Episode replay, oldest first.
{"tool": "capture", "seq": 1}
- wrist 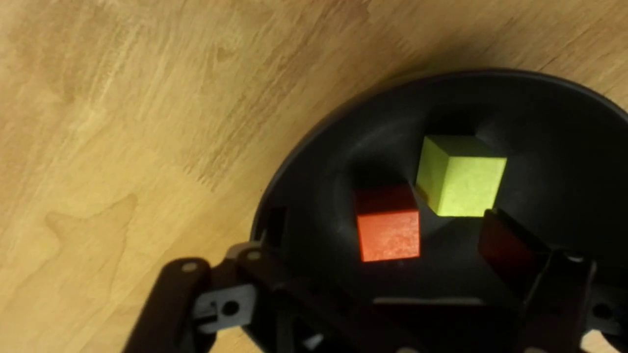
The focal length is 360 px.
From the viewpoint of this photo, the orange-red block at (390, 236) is 18.7 cm away.
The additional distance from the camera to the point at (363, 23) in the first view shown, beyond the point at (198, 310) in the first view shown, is 7.3 cm.
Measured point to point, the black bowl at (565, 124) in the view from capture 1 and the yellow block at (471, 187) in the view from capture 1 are 5.0 cm apart.
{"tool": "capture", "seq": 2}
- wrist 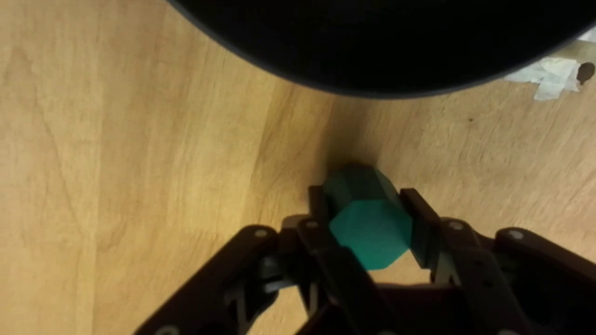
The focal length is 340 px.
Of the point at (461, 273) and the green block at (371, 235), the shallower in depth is the point at (461, 273).
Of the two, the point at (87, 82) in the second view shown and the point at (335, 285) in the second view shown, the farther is the point at (87, 82) in the second view shown.
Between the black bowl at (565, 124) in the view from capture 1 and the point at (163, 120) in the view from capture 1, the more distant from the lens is the point at (163, 120) in the view from capture 1.
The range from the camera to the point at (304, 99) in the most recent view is 16.6 cm.
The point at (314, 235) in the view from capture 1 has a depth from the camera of 20.8 cm.
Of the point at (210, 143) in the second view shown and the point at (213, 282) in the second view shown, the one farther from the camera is the point at (210, 143) in the second view shown.
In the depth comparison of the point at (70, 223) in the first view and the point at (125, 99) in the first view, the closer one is the point at (125, 99) in the first view.
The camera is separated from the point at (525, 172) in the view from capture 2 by 18.8 cm.
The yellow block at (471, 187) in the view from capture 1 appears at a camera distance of 17.7 cm.
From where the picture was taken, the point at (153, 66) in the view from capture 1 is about 18.1 cm away.
